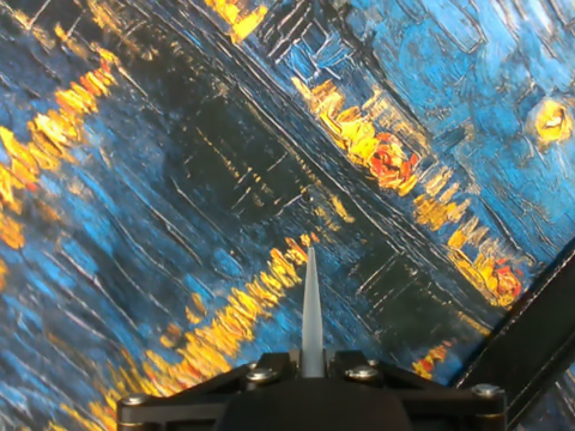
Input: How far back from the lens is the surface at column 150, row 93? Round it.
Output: About 11 inches from the camera.
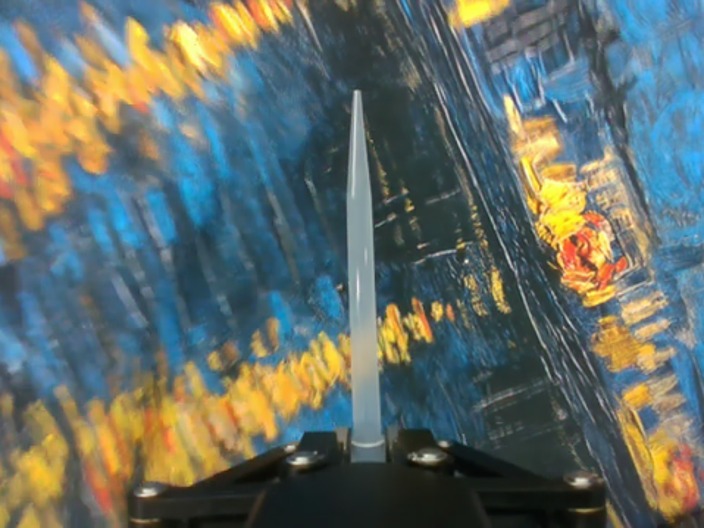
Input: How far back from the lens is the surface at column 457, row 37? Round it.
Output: About 10 inches from the camera.
